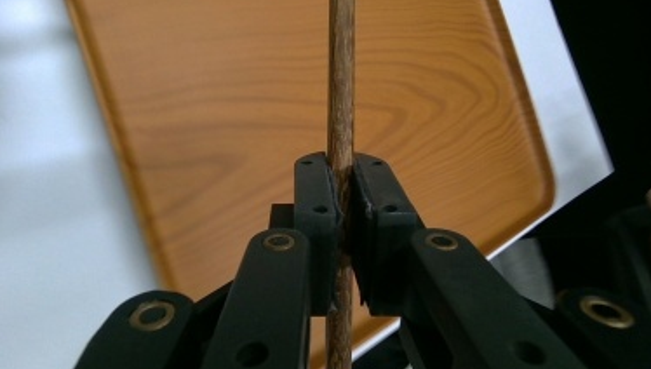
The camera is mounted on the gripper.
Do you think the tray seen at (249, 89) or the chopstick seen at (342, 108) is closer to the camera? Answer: The chopstick, I think.
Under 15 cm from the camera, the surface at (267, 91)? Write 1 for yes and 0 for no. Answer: 0
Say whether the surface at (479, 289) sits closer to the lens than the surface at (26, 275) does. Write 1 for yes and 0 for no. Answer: 1
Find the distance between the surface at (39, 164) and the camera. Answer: The camera is 15.9 cm from the surface at (39, 164).
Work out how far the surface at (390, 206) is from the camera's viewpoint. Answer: The camera is 8.3 cm from the surface at (390, 206).
